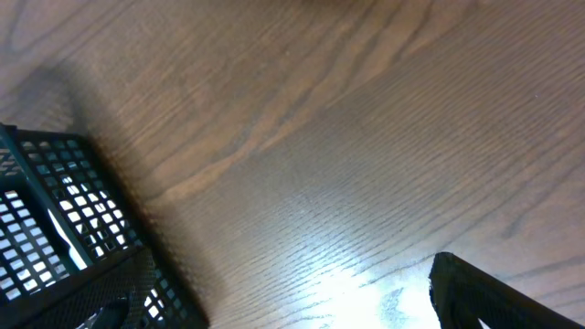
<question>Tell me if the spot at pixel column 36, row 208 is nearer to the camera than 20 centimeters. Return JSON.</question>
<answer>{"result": false}</answer>
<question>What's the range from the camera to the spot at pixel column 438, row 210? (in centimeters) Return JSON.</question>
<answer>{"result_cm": 26.3}</answer>
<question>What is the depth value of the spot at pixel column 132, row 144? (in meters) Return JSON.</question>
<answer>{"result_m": 0.311}</answer>
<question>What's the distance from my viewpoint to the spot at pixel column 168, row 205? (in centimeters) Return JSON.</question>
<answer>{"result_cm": 31.4}</answer>
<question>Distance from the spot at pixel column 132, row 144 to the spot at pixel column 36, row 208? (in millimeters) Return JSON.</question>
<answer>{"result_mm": 146}</answer>
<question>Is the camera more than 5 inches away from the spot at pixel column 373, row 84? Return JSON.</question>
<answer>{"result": true}</answer>
